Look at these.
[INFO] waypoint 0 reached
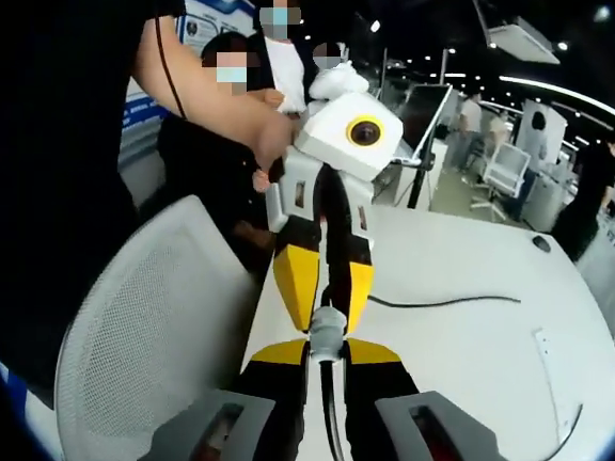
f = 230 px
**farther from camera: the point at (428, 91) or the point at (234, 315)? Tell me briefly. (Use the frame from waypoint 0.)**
The point at (428, 91).

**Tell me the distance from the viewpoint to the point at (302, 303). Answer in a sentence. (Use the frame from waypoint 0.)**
It's roughly 119 millimeters from the lens.

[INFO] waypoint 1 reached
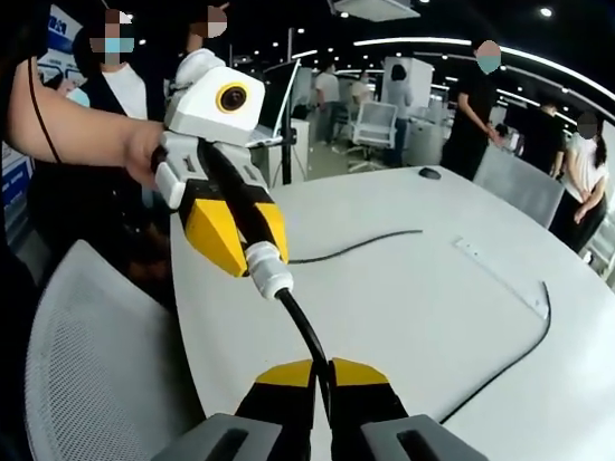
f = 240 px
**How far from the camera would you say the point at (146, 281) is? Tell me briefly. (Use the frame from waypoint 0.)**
Approximately 239 millimeters.

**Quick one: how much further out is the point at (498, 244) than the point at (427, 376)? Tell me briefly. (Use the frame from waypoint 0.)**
Just about 266 millimeters.

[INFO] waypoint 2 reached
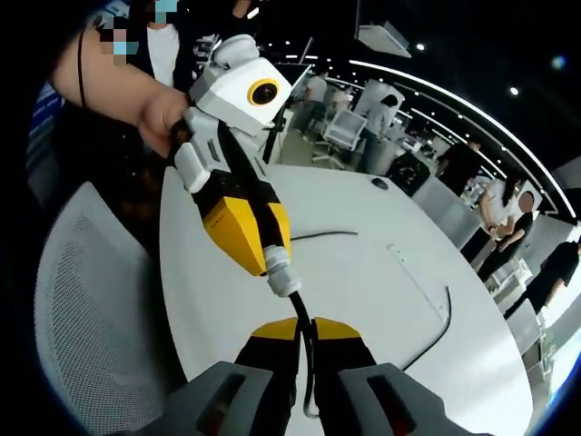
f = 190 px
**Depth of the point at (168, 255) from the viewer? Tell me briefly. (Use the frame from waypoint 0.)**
Close to 282 millimeters.

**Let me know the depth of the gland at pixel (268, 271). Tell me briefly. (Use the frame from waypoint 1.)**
Roughly 118 millimeters from the viewpoint.

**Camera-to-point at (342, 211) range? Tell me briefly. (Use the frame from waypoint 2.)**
About 597 millimeters.

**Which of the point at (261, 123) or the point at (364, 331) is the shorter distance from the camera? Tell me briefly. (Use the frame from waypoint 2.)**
Closer: the point at (261, 123)

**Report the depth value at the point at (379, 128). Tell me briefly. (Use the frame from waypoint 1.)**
2525 millimeters or so.

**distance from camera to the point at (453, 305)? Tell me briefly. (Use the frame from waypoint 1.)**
Roughly 334 millimeters from the viewpoint.

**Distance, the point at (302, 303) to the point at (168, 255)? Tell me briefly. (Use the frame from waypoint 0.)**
Approximately 258 millimeters.

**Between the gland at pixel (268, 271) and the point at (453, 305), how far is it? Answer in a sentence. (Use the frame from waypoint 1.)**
That's roughly 360 millimeters.

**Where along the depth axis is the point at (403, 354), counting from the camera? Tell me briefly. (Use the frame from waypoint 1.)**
Approximately 267 millimeters.

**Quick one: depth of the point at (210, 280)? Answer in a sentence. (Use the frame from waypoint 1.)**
The depth is 374 millimeters.

